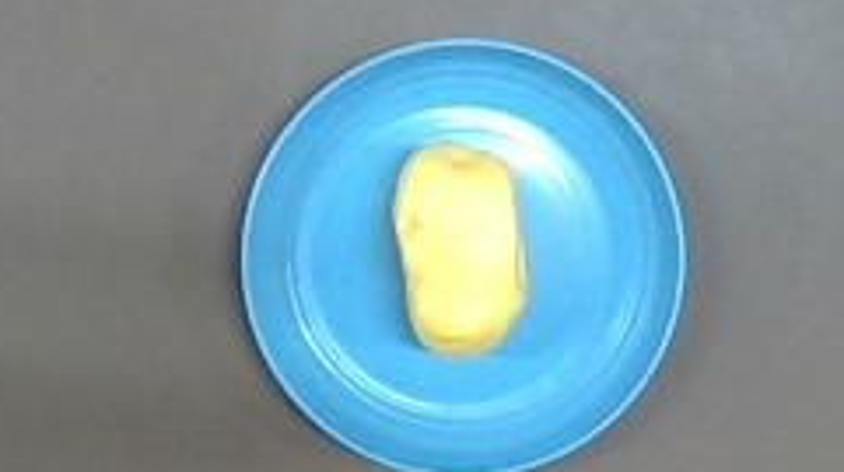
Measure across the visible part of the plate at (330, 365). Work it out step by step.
Physical size ~ 19.9 cm
Edge pixels: (239, 258), (684, 258)
Apparent size = 684 - 239 = 445 px
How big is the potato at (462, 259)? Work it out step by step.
Physical size ~ 8.9 cm
Edge pixels: (445, 146), (476, 350)
Apparent size = sqrt((476 - 445)**2 + (350 - 146)**2) = 206 px
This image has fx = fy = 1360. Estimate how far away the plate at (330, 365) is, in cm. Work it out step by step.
Distance = focal length * physical size / apparent size = 1360 * 19.9 / 445 = 60.8 cm
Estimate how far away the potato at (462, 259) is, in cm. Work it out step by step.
Distance = focal length * physical size / apparent size = 1360 * 8.9 / 206 = 58.8 cm
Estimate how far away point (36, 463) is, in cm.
63.3
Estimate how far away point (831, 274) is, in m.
0.63
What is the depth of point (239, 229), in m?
0.62
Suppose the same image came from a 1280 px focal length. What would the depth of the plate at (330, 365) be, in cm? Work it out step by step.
Distance = focal length * physical size / apparent size = 1280 * 19.9 / 445 = 57.2 cm
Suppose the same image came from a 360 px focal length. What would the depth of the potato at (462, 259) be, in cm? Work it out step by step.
Distance = focal length * physical size / apparent size = 360 * 8.9 / 206 = 15.6 cm
